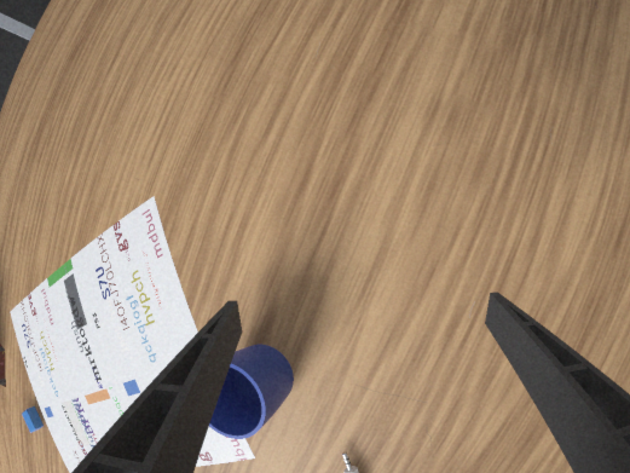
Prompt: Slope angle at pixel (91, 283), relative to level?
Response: 0°

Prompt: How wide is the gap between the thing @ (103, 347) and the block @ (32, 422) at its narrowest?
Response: 1.1 cm

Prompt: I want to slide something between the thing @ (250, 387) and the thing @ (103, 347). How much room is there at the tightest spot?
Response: 1.7 cm

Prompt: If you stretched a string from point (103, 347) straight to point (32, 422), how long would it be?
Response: 20.3 cm

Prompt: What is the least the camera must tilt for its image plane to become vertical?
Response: 73°

